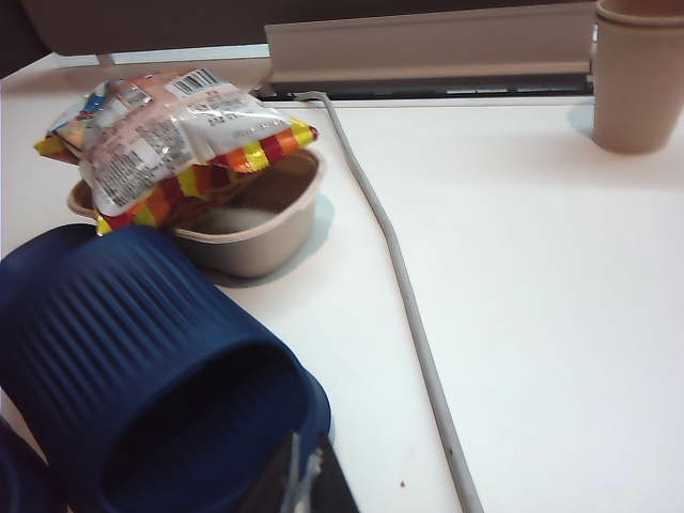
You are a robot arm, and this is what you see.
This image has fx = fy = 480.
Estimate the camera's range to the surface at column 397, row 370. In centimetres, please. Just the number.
25.1
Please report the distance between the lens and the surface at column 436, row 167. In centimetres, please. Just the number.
39.2
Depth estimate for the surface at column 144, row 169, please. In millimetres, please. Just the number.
265
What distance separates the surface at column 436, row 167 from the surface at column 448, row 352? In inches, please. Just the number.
7.3
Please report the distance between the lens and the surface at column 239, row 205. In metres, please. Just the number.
0.382
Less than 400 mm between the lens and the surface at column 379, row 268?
yes
